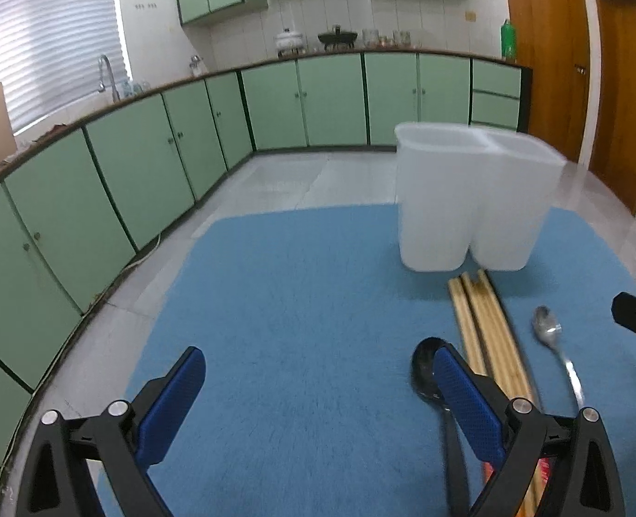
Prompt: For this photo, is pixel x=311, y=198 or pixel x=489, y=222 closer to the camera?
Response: pixel x=489, y=222

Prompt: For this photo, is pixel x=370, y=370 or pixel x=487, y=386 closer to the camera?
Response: pixel x=487, y=386

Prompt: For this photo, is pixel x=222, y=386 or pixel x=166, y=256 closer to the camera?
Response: pixel x=222, y=386

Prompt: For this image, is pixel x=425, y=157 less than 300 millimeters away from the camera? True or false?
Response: true

